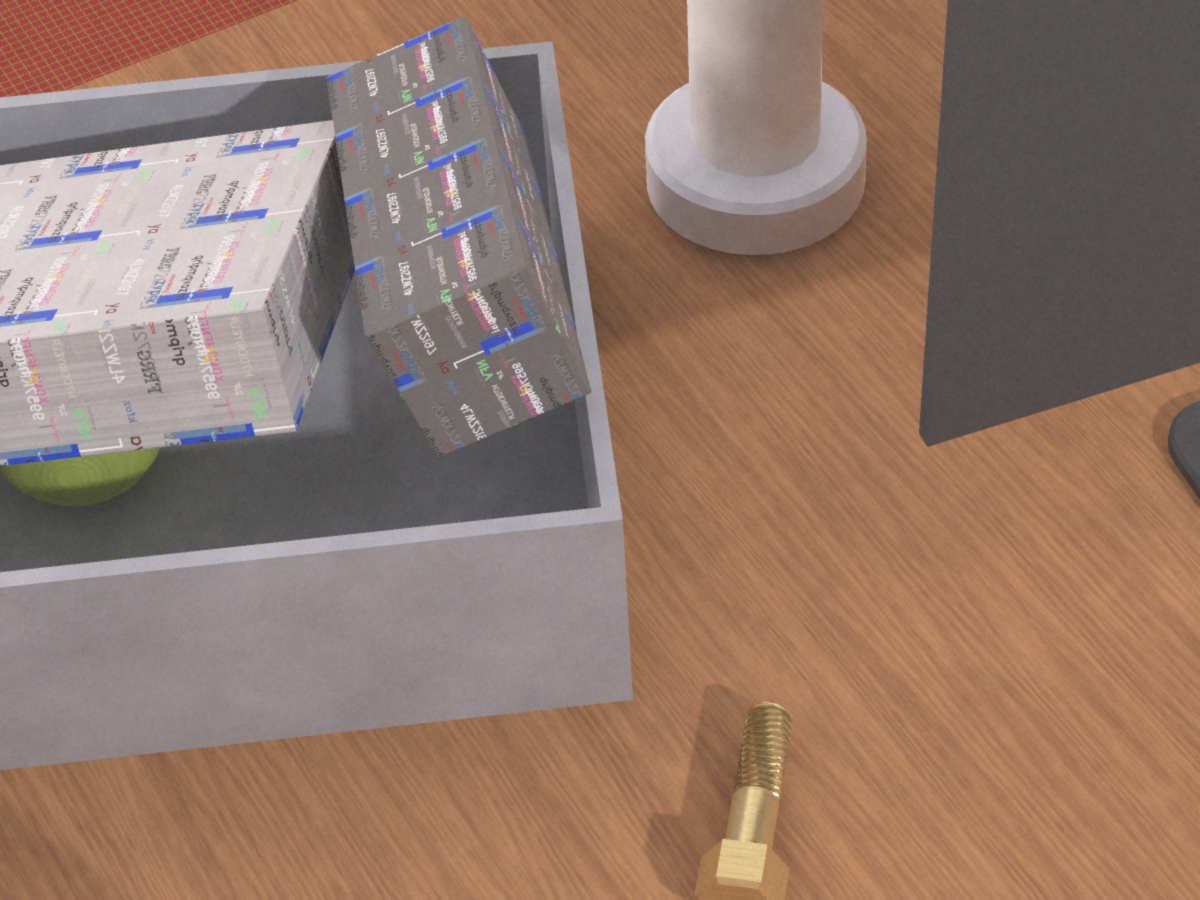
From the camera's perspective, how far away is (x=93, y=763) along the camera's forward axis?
1.160 meters

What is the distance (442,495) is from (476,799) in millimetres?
169

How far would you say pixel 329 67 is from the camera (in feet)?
4.186

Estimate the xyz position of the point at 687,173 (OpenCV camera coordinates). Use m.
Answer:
(0.043, -0.137, 1.342)

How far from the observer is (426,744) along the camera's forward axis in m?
1.160

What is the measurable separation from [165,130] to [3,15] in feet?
4.264

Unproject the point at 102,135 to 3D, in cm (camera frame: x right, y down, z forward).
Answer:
(-23.6, -14.9, 128.5)

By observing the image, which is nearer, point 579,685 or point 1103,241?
point 1103,241

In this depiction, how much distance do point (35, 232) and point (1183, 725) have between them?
53.7 cm

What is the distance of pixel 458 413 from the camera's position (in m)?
1.099

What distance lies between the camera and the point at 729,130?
1.320 meters

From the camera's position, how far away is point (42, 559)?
1234 millimetres

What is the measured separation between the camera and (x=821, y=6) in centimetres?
129.0

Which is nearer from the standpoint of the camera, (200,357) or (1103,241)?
(1103,241)

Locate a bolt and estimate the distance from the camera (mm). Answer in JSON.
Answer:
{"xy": [752, 816], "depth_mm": 1098}

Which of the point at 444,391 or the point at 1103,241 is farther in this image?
the point at 444,391

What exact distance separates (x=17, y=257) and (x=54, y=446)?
0.321ft

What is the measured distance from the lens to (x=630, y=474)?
49.50 inches
